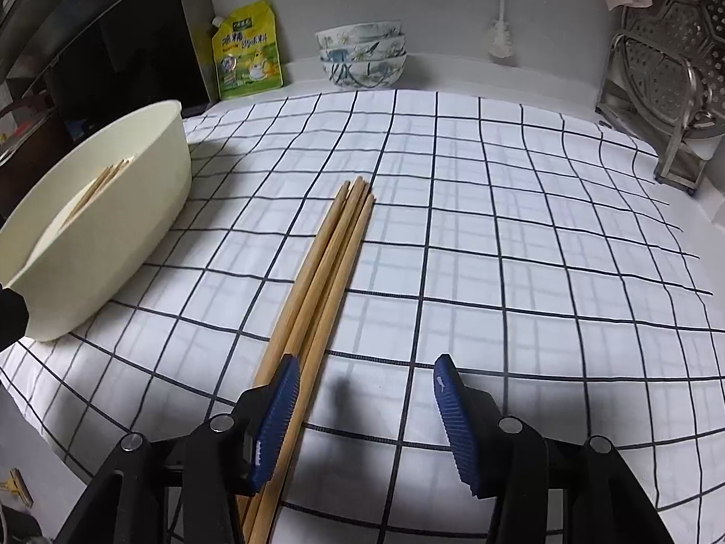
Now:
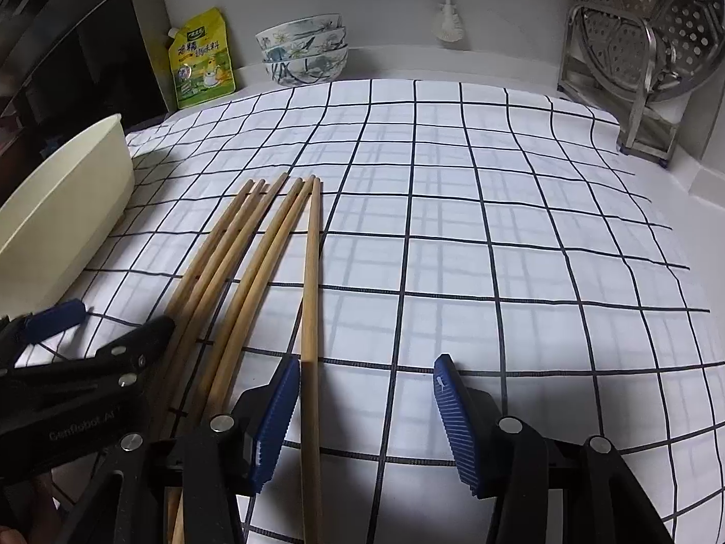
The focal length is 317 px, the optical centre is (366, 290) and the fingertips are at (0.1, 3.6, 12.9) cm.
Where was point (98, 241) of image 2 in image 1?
[160, 234]
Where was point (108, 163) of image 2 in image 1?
[171, 150]
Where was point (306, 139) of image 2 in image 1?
[380, 146]
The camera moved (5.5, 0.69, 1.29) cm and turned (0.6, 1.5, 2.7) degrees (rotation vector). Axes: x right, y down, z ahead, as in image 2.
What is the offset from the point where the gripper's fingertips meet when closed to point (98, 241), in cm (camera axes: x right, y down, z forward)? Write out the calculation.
Same point in image 1: (160, 234)
Lens distortion: too large to triangulate
Depth ≈ 19.2 cm
Right of the camera ≈ -22.4 cm
Down from the camera ≈ -4.1 cm
Offset = (right, down, depth) - fingertips = (-22.4, -4.1, 19.2) - (0.1, 3.6, 12.9) = (-22.5, -7.7, 6.3) cm
If I closed now, would that point be between the fingertips? no
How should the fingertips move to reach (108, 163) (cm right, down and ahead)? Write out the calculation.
Same point in image 1: (171, 150)
Lens distortion: too large to triangulate
Depth ≈ 18.6 cm
Right of the camera ≈ -21.9 cm
Down from the camera ≈ -10.8 cm
Offset = (right, down, depth) - fingertips = (-21.9, -10.8, 18.6) - (0.1, 3.6, 12.9) = (-22.0, -14.4, 5.7) cm
If I closed now, would that point be between the fingertips? no
